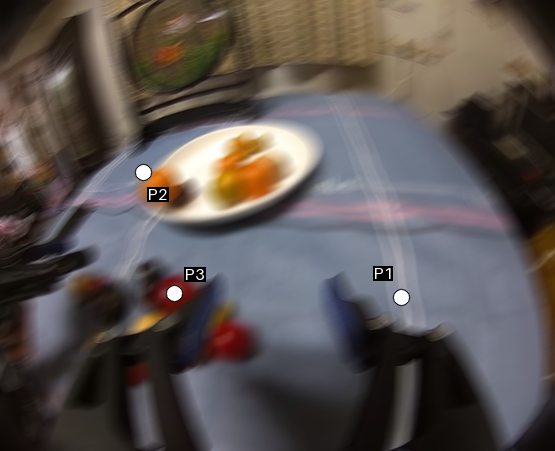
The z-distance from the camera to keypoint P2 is 37 cm.
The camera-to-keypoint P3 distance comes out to 15 cm.
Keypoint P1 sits 15 cm from the camera.
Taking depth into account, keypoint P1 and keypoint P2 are 47 cm apart.
